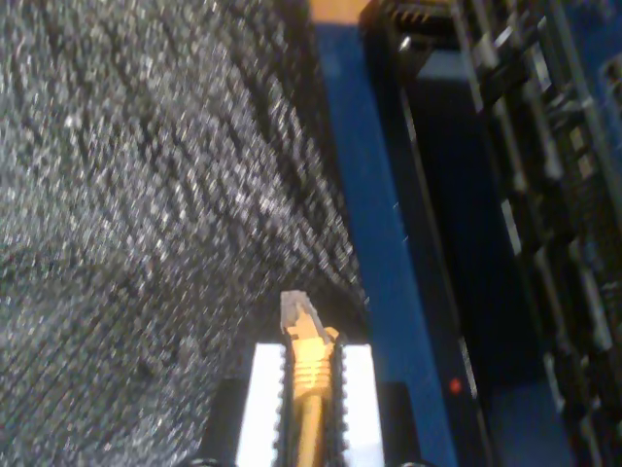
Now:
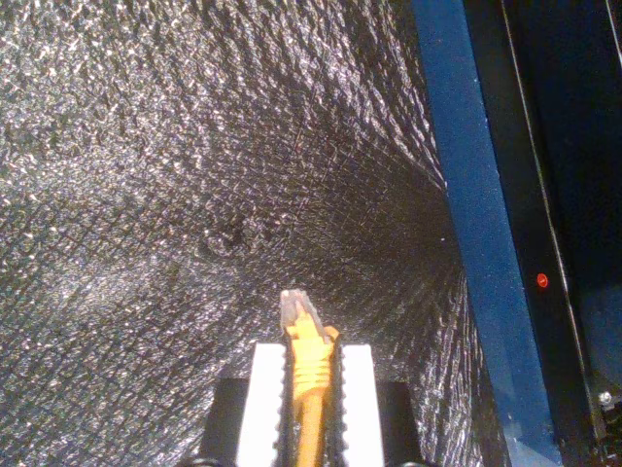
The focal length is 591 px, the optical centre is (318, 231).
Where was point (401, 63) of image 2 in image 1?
[326, 198]
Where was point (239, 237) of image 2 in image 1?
[175, 358]
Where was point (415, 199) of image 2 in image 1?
[337, 318]
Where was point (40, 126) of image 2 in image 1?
out of view
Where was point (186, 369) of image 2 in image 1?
out of view
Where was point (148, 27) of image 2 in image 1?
[101, 172]
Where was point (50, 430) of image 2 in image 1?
out of view
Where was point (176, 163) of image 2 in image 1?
[120, 291]
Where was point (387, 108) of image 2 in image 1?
[313, 237]
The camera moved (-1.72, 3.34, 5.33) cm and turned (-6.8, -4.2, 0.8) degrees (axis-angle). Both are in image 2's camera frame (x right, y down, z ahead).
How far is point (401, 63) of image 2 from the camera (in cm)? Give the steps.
Match in image 1: (326, 198)
Lens distortion: small
Without the rotation = (326, 198) rotated by (6.8, 4.2, -0.8) degrees = (369, 126)
Disparity in y = 126 − 63 = 63 px
Pixels from centre = 126 − 231 = -105 px
Depth = (focal length × move down − pixels from centre × move ahead) / disparity = (591 × 3.34 − (-105) × 5.33) / 63 = (1973.94 − (-559.65)) / 63 = 2533.59 / 63 = 40.2 cm
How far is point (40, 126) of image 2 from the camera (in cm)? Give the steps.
Match in image 1: out of view, so can't triangulate
Estimated depth ≈ 32.0 cm
